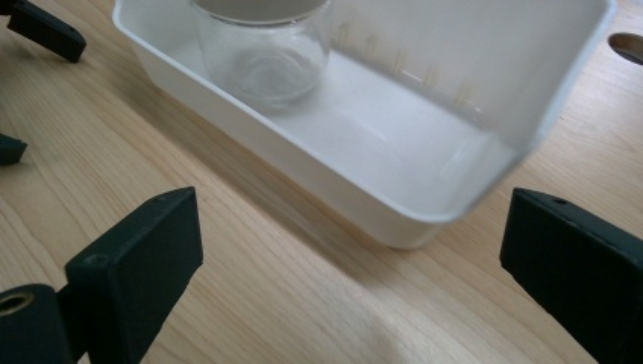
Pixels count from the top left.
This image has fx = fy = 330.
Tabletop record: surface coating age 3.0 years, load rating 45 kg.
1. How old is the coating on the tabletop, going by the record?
The coating is 3.0 years old.
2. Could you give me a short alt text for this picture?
A clear glass container sits in a white tray on a wooden surface, with black gripper jaws in the foreground.
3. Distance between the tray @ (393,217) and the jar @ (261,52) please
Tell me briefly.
My estimate is 11.1 centimeters.
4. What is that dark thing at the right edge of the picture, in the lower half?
It looks like one of the gripper's black jaws.
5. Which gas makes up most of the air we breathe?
Nitrogen.
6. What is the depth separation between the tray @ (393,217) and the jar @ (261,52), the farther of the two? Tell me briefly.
It's 4.0 centimeters farther away.
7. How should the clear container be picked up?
Gently, with a light, steady grip.
